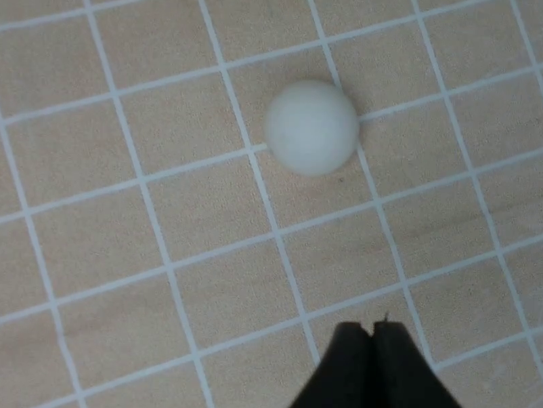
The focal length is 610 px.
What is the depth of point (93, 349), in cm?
25.3
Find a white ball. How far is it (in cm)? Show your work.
Location: (310, 121)
Opposite edges: (278, 94), (345, 161)
Size in pixels = √((345 - 278)² + (161 - 94)²) = 95 px
Actual size ≈ 3.9 cm
Distance = focal length · actual size / size in pixels = 610 · 3.9 / 95 = 25.0 cm
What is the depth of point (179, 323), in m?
0.26
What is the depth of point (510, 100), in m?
0.29
